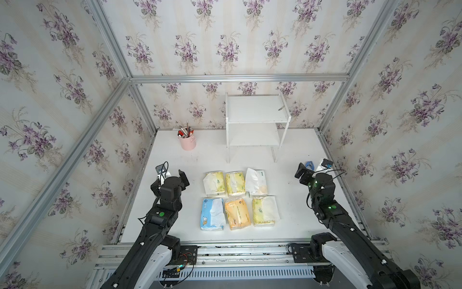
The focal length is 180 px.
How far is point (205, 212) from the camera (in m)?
0.814
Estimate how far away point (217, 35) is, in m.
0.830
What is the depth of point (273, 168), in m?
1.040
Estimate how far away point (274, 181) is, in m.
0.959
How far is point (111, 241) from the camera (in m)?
0.815
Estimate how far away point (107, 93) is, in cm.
82.1
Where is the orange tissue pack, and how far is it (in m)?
(236, 209), 0.841 m
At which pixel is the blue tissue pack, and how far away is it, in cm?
(212, 215), 79.6 cm
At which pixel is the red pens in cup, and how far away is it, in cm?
(184, 133), 107.1 cm
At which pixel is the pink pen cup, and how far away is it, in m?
(189, 143), 1.057 m
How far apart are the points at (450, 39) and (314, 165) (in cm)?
69.5
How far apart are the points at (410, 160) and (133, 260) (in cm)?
99.4
